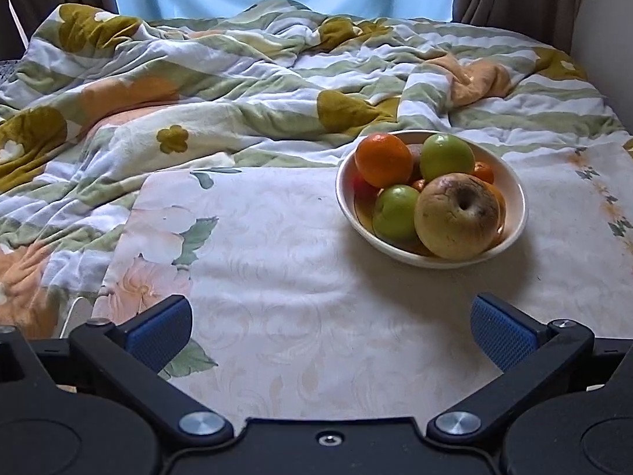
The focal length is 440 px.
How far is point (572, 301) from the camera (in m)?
0.354
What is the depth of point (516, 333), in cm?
10.6
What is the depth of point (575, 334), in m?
0.088
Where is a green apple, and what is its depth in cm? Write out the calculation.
Pixel: (444, 154)
Edge pixels: (419, 160), (471, 150)
Size in pixels = sqrt((471 - 419)^2 + (160 - 150)^2) = 53 px
True size: about 5.0 cm
Distance = focal length * true size / size in pixels = 440 * 5.0 / 53 = 41.5 cm
